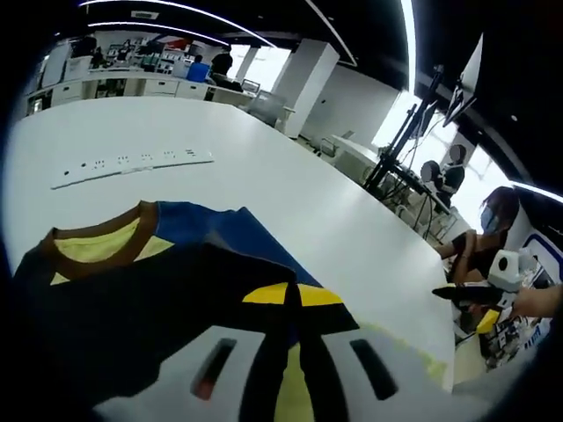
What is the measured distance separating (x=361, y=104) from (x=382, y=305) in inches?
194.17

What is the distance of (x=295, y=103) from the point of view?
3583 mm

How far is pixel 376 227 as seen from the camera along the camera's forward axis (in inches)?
15.11

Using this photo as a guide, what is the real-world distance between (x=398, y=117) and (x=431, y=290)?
15.465 feet

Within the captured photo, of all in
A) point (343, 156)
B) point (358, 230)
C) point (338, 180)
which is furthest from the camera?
point (343, 156)

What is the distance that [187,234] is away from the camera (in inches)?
6.26

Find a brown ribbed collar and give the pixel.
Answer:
[97, 242]

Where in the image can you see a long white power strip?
(132, 164)

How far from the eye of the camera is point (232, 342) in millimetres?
55

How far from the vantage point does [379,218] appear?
43.9 cm

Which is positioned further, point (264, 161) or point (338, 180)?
point (338, 180)

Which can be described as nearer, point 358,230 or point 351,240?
point 351,240

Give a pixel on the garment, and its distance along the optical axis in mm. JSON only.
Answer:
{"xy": [149, 299], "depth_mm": 95}

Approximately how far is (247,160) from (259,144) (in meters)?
0.143

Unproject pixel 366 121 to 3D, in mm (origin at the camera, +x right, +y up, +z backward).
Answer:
(1907, 2105, -4025)

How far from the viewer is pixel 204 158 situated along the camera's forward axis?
11.64 inches

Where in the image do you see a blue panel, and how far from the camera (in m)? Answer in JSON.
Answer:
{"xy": [228, 232], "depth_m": 0.187}

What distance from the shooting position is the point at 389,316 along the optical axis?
0.182 meters

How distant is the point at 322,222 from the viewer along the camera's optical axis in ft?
0.975

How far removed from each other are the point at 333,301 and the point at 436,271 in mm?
466

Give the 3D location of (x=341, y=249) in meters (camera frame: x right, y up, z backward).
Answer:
(0.076, -0.063, -0.260)
